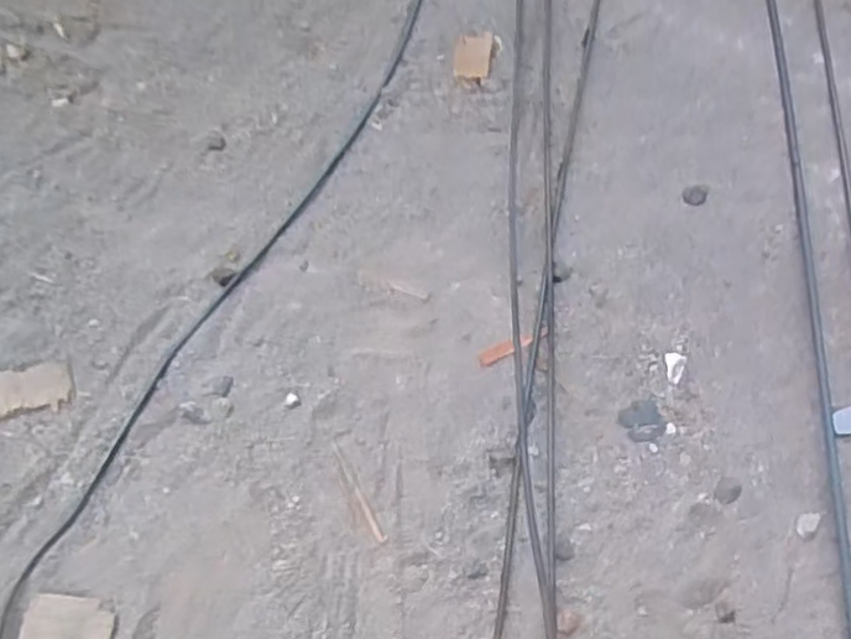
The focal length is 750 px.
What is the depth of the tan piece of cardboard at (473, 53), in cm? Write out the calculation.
Opposite edges: (473, 35), (473, 80)
Real size ≈ 5.7 cm
Size in the image = 80 − 35 = 45 px
Distance from the camera = focal length × real size / size in the image = 750 × 5.7 / 45 = 95.0 cm
